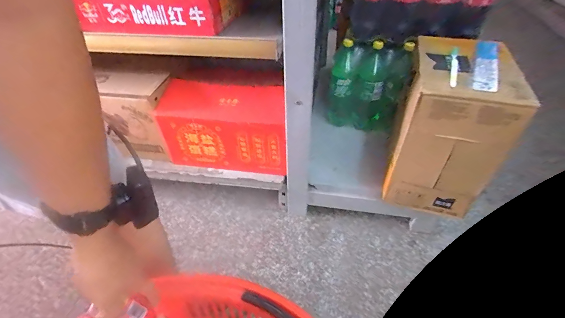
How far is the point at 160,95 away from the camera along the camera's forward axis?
82.5 centimetres

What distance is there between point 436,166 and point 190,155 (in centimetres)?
66.8

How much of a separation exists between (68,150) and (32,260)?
2.842ft

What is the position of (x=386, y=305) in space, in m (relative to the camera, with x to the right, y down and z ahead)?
(0.261, 0.367, 0.740)

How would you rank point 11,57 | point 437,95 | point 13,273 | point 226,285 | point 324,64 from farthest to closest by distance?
1. point 324,64
2. point 13,273
3. point 437,95
4. point 226,285
5. point 11,57

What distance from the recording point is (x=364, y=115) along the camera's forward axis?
1037 millimetres

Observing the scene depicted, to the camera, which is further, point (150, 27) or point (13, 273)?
point (13, 273)

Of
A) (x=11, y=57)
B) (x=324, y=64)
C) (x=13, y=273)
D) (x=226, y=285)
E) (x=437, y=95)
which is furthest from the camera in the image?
(x=324, y=64)

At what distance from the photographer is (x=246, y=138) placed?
807 mm

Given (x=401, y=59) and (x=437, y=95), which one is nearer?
(x=437, y=95)

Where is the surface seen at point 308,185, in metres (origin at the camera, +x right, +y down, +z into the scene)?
(0.077, 0.077, 0.872)

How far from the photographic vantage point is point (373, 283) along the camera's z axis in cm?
78.3

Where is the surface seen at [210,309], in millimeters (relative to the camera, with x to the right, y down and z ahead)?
(-119, 248, 485)

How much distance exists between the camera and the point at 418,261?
2.730 ft

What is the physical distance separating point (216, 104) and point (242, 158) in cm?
16.9

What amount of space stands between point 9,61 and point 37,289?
0.878 meters

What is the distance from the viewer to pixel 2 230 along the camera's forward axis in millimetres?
931

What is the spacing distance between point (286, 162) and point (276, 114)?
14.6 centimetres

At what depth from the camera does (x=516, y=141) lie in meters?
0.560

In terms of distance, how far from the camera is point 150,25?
700 mm

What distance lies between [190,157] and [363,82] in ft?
1.970

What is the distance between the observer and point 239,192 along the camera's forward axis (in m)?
1.022

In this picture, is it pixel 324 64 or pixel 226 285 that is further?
pixel 324 64
